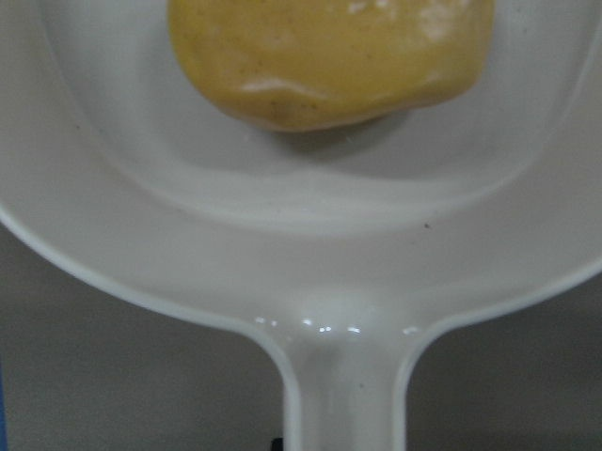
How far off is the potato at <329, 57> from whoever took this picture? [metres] That's 0.119 metres.
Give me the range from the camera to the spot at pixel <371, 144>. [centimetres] About 16.7 centimetres.
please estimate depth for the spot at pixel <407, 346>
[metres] 0.121 metres from the camera.
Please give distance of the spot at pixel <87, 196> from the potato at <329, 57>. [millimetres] Straight line: 91 millimetres.
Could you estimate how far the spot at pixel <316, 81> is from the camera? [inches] That's 4.8 inches.
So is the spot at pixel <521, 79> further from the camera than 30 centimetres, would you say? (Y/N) N
